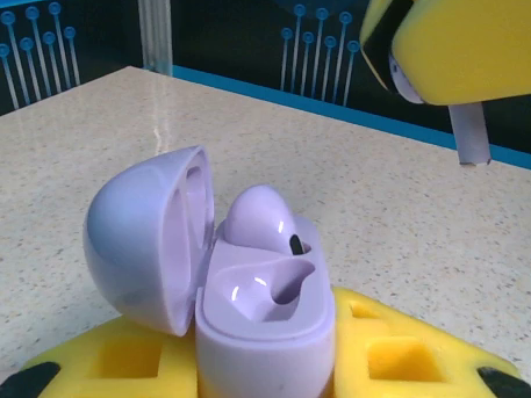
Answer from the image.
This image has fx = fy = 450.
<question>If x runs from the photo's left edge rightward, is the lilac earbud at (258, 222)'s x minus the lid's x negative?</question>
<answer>no</answer>
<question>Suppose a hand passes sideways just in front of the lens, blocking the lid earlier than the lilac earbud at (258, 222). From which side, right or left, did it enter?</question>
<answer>left</answer>
